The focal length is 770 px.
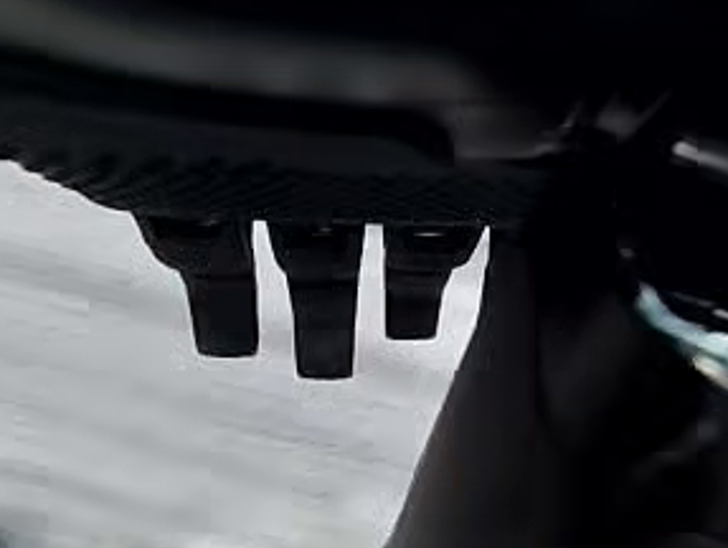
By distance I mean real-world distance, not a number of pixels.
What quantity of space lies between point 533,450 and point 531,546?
1.0 cm

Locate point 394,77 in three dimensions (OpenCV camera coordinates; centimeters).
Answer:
(0.2, -1.4, 5.8)

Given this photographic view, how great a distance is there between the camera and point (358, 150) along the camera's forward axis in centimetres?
6.4

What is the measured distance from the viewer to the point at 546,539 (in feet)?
0.220

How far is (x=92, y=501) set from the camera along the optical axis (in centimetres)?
56.9

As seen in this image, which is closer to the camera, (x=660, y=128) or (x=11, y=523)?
(x=660, y=128)

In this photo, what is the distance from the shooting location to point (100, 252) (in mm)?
627

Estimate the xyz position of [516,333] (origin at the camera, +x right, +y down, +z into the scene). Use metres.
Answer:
(0.014, 0.005, 0.068)

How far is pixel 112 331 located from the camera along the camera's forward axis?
0.608 meters

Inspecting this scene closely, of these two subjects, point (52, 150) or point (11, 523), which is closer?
point (52, 150)

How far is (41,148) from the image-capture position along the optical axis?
6.7 centimetres

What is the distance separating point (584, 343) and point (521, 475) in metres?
0.014

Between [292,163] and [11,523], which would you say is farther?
[11,523]

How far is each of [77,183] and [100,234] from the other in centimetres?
58.3

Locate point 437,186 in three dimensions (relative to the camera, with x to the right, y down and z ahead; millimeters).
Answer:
(6, -7, 68)

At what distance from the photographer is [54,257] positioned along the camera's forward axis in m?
0.626

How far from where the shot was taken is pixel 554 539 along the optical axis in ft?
0.219

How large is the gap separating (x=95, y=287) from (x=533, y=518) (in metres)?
0.595

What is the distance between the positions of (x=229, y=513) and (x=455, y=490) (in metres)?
0.529

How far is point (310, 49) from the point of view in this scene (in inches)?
2.21
